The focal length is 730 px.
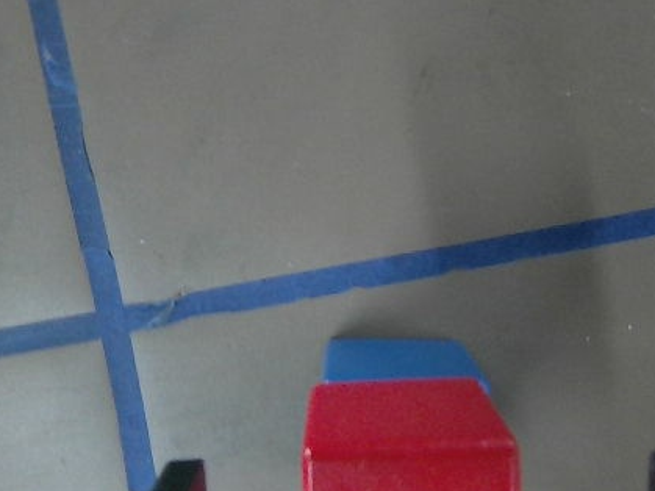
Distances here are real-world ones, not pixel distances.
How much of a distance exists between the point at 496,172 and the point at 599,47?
5.7cm

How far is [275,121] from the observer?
25.4 centimetres

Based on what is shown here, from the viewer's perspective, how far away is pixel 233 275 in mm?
261

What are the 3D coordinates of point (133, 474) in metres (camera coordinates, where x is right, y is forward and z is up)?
(-0.069, 0.270, -0.082)

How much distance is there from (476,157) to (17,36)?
164 millimetres

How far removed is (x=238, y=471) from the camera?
26.9 cm

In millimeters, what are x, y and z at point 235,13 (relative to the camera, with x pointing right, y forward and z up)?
(-32, 250, 80)

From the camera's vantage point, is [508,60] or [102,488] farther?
[102,488]

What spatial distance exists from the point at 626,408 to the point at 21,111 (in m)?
0.239

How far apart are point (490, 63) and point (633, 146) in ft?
0.194

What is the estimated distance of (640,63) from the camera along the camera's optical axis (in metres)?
0.248

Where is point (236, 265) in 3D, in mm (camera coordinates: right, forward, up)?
(-32, 260, -7)

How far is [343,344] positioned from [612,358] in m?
0.098

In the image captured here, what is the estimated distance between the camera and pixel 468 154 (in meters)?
0.253

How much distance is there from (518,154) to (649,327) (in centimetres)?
7.9

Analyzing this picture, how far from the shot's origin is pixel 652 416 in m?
0.262

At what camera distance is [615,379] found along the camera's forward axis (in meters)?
0.261

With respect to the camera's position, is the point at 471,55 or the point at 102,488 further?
the point at 102,488

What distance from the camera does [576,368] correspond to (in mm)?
261

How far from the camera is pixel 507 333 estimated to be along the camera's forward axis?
0.260m
